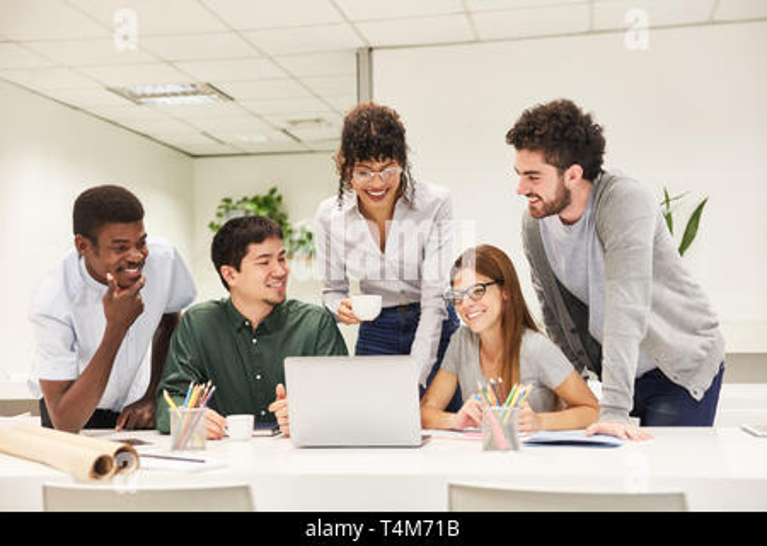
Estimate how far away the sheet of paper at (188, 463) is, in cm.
155.1
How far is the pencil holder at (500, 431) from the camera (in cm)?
163.4
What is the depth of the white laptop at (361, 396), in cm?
170.4
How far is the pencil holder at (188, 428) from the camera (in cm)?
172.6
